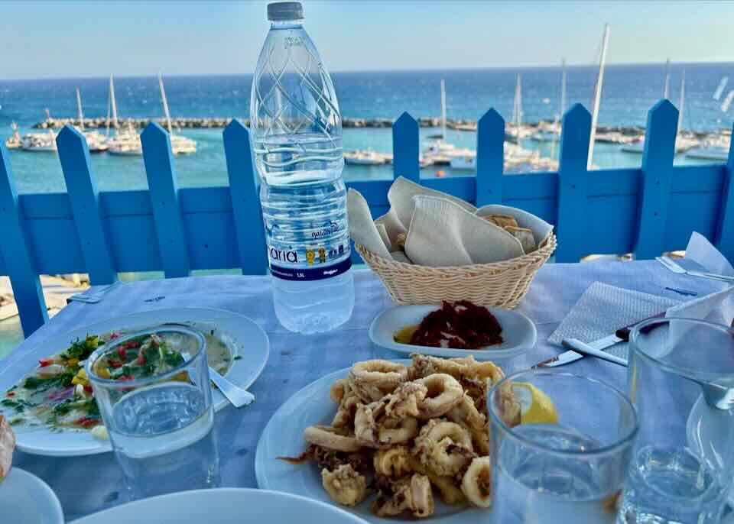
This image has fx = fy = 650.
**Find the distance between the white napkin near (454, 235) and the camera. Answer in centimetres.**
67.2 cm

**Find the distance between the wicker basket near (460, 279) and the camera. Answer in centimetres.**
64.7 cm

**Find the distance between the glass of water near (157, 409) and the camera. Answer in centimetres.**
41.5 cm

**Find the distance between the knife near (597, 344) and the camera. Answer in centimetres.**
59.2 cm

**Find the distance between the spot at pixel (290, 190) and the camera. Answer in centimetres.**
90.5 cm

